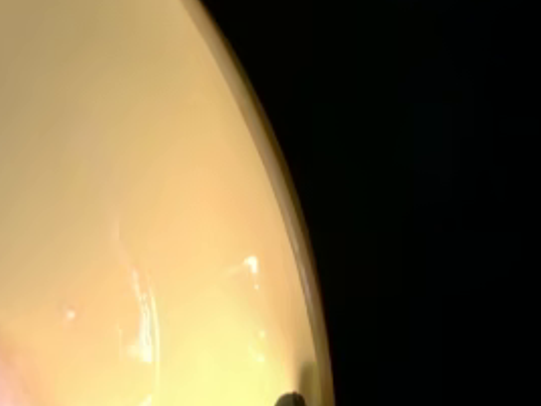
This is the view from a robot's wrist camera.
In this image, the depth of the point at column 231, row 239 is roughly 9.4 cm.
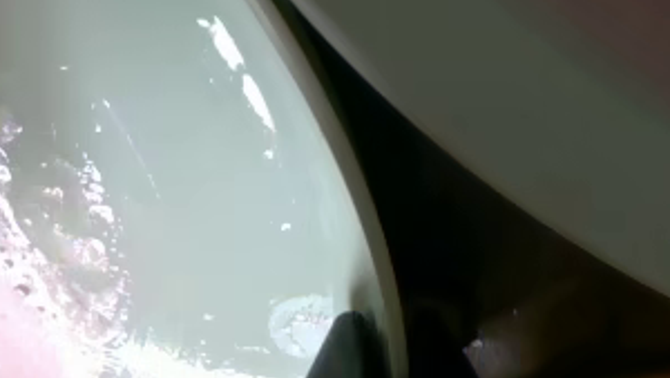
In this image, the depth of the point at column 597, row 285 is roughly 8.7 cm.
